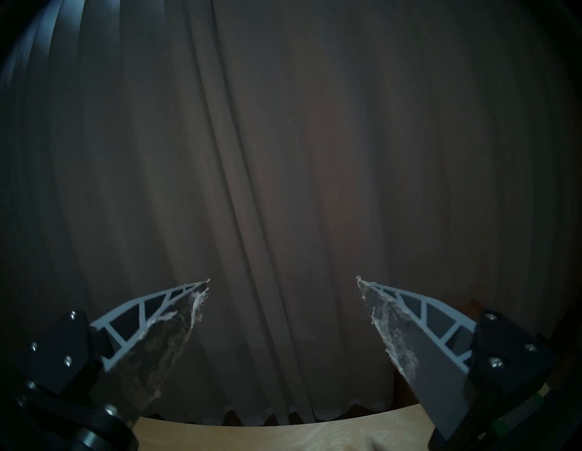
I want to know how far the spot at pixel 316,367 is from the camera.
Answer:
33.7 in
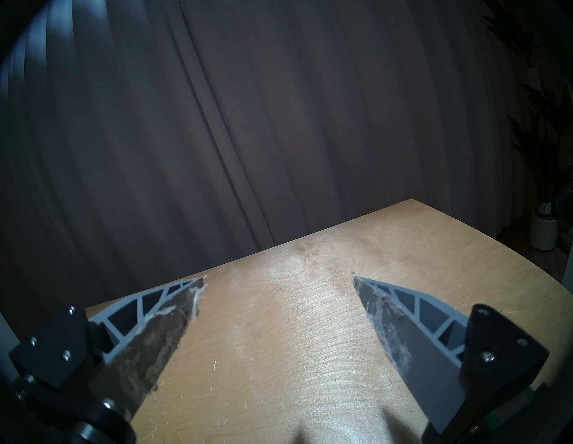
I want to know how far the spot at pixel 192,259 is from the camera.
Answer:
44.2 in
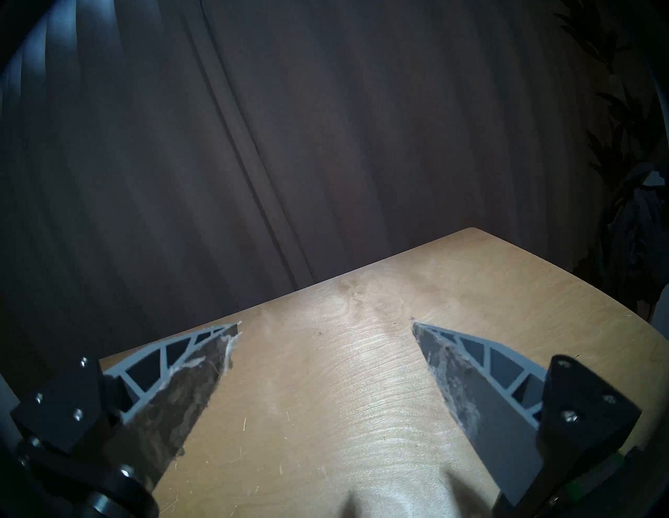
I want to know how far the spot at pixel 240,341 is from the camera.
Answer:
20.2 in
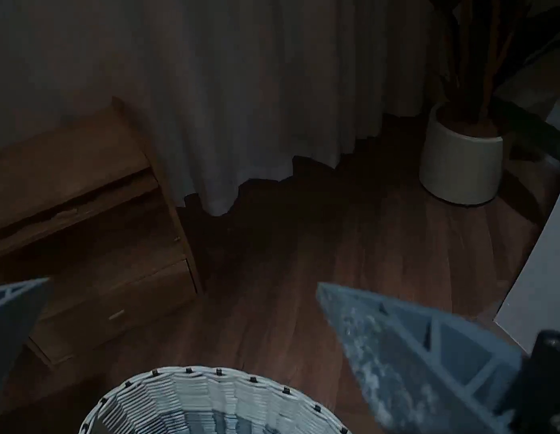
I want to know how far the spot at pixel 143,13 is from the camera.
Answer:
29.6 in
